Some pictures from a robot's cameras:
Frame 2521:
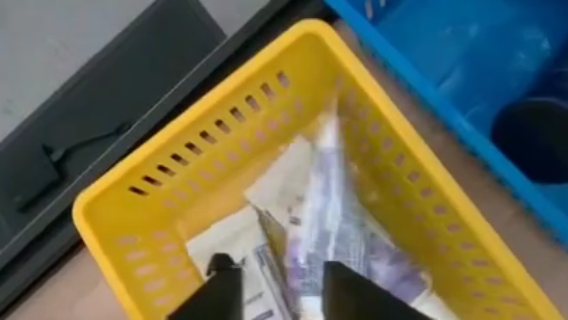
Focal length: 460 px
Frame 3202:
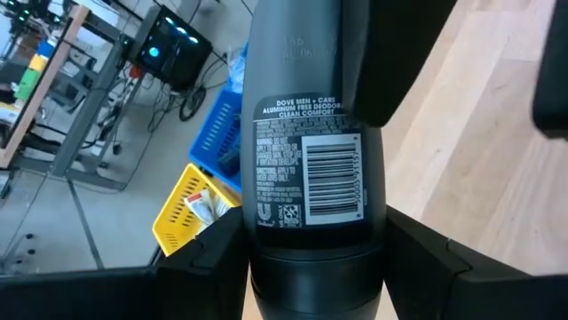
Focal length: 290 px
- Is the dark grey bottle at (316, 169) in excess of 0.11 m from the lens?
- no
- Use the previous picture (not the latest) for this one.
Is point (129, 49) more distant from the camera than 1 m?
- no
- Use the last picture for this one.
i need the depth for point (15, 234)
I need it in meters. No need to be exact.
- In camera coordinates, point (15, 234) has a depth of 3.82 m.
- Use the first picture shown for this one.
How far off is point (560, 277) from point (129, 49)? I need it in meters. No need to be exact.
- The real-world distance between point (129, 49) and point (560, 277) is approximately 0.53 m.
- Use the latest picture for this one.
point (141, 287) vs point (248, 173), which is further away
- Between point (141, 287) and point (248, 173), the one lying at greater depth is point (248, 173).
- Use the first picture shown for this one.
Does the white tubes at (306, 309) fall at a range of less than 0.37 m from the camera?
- yes
